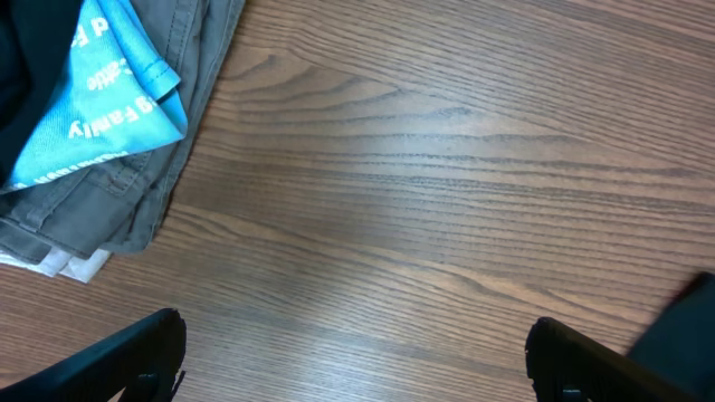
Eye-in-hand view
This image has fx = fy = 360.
the dark fabric at x=38, y=21 left-right offset from the gripper axis - Left: 14.7 centimetres
the dark fabric at x=38, y=21 forward separation from the jaw tips along the tool axis - 11.4 centimetres
